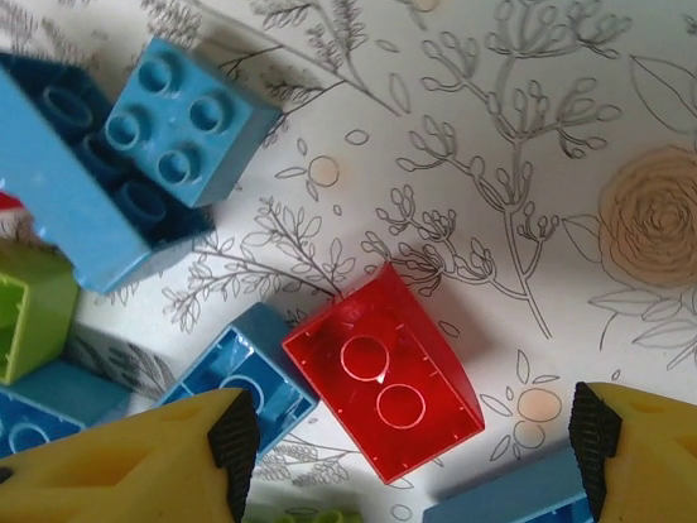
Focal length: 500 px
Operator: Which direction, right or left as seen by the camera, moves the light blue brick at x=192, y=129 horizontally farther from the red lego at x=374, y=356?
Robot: Left.
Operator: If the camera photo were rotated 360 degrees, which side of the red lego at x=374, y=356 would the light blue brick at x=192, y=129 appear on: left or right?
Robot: Left.
